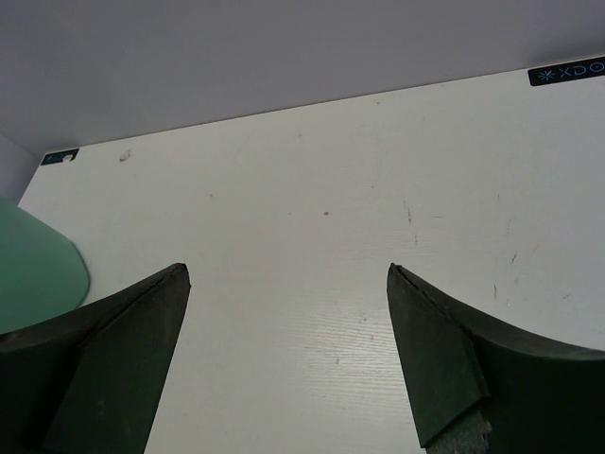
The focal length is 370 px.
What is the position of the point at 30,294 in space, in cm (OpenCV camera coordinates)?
(-38.5, 8.8, 51.8)

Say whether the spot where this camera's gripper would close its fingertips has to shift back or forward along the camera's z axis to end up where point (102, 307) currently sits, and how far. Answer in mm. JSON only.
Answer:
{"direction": "back", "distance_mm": 54}

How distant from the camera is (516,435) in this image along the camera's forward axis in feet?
0.213

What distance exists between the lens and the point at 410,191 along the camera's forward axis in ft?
1.588

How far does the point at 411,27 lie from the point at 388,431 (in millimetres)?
487

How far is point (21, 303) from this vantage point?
51.2 centimetres

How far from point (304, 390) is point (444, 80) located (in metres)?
0.475

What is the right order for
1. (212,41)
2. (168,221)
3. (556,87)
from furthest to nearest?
1. (168,221)
2. (212,41)
3. (556,87)

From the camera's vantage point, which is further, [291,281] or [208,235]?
[208,235]

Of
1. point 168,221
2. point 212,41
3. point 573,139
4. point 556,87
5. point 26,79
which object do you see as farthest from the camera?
point 26,79

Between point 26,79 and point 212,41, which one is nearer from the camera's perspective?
point 212,41

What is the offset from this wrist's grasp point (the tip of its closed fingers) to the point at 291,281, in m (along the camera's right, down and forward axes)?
(-0.008, 0.047, 0.332)

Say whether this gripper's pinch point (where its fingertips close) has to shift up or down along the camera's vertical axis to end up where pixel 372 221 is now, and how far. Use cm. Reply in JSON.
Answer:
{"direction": "up", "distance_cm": 3.1}

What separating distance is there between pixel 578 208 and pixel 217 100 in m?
0.550

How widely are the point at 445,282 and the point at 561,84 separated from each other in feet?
1.037

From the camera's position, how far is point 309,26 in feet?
1.644

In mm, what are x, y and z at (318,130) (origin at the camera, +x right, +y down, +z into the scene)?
(24, -162, 591)

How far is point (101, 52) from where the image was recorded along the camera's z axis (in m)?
0.583

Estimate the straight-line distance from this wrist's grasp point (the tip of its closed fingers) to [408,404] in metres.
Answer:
0.293

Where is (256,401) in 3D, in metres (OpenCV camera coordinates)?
(-0.053, 0.194, 0.423)

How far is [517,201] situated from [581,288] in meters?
0.115

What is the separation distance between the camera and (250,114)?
0.666 meters

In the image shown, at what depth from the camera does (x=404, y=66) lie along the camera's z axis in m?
0.537

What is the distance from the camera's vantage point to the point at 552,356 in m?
0.061

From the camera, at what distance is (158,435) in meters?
0.443

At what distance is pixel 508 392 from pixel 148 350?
0.095 m

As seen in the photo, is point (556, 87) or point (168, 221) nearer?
point (556, 87)
